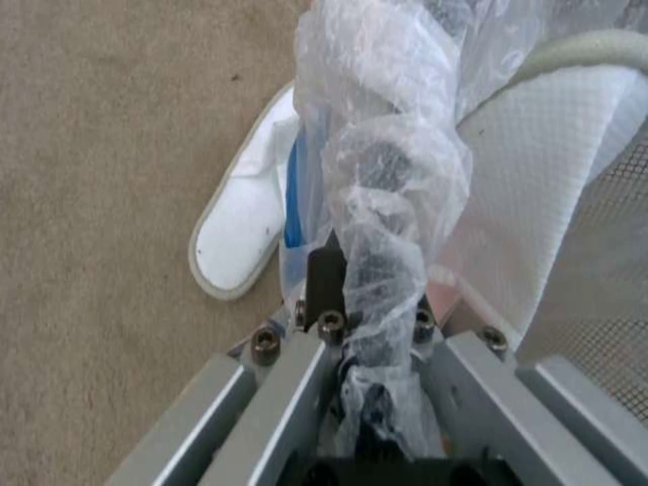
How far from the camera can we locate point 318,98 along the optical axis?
128 mm

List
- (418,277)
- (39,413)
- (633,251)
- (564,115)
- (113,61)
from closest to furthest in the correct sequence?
1. (418,277)
2. (564,115)
3. (633,251)
4. (39,413)
5. (113,61)

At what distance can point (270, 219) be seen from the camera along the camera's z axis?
395 millimetres

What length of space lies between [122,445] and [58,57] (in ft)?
1.14

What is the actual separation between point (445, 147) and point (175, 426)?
0.305 feet

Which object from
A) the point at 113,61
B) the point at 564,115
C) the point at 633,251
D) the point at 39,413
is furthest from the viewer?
the point at 113,61

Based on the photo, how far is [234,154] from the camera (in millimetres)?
420

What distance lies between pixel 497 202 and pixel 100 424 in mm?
376

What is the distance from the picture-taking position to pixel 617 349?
0.688 feet

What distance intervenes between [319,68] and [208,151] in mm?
324

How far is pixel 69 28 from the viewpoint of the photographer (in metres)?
0.40

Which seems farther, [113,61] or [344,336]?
[113,61]

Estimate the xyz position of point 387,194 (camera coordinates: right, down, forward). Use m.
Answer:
(0.021, -0.012, 0.104)

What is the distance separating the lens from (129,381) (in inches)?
13.12

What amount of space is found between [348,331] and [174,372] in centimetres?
30.3

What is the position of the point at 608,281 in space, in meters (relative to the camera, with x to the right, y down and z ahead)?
(0.187, 0.018, 0.212)

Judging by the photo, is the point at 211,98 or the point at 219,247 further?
the point at 211,98

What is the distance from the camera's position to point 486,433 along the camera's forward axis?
0.08m

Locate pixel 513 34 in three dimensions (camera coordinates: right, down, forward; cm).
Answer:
(8.0, -6.7, 13.7)

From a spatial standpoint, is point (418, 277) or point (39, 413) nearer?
point (418, 277)

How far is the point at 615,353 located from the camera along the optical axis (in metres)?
0.21

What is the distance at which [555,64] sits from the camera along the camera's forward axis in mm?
141

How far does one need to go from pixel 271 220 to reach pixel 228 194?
0.177 ft
